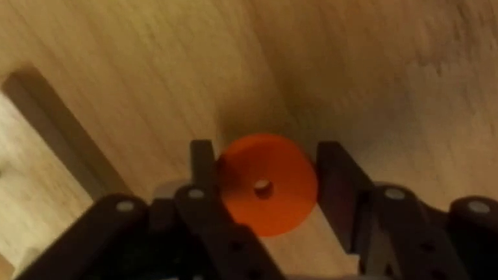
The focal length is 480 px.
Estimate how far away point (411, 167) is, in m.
0.18
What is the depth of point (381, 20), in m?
0.15
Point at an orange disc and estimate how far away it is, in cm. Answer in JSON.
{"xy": [263, 166], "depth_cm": 15.8}
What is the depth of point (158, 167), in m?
0.19
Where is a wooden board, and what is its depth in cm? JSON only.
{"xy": [1, 134], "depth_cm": 16.9}
